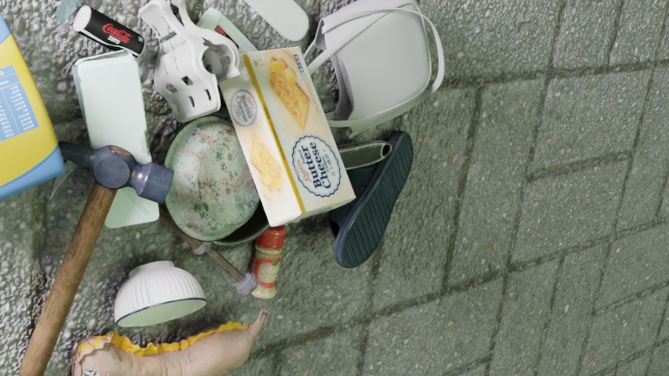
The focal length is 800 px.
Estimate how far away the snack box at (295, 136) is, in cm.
97.6
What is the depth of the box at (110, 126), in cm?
89.7
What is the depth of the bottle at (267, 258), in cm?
114.9
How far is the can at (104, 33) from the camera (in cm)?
89.5
